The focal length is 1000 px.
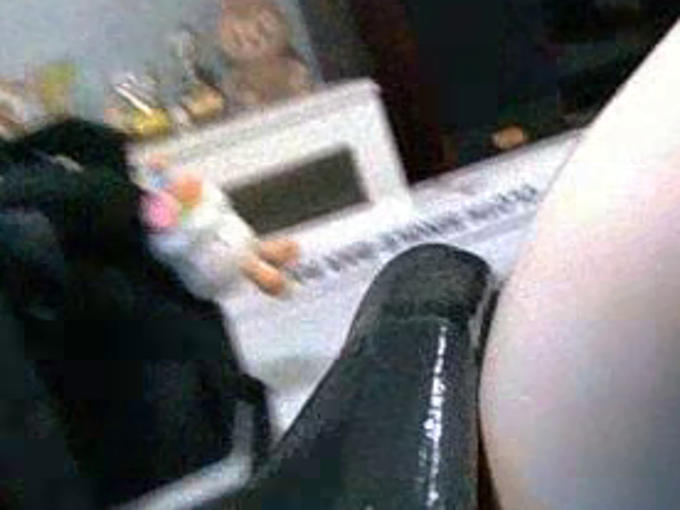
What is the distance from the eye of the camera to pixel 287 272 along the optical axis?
769mm

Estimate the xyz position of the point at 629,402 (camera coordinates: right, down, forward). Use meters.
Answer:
(0.018, 0.009, 0.061)

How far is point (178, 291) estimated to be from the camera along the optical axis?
0.743 meters

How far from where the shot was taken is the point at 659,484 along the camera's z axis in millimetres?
61

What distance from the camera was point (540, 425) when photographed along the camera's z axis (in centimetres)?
6.4

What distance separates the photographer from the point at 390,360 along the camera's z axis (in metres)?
0.068

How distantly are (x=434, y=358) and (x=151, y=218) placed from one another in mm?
668

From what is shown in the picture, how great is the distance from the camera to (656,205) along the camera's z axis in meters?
0.060

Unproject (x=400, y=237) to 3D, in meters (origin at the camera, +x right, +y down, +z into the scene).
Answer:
(0.064, -0.019, 1.050)

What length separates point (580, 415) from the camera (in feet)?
0.205

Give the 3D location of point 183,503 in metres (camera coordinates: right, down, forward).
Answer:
(-0.099, 0.162, 0.691)

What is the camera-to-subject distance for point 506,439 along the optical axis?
66 mm

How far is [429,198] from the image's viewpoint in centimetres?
112.1
